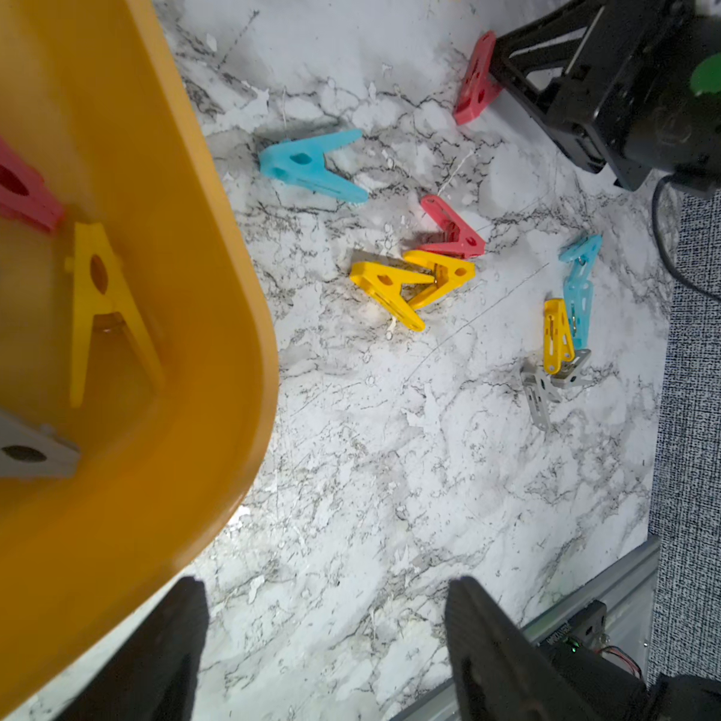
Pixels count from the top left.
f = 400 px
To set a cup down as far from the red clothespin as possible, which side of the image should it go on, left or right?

Left.

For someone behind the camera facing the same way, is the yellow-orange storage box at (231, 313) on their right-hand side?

No.

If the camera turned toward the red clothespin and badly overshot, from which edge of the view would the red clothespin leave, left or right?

Left.

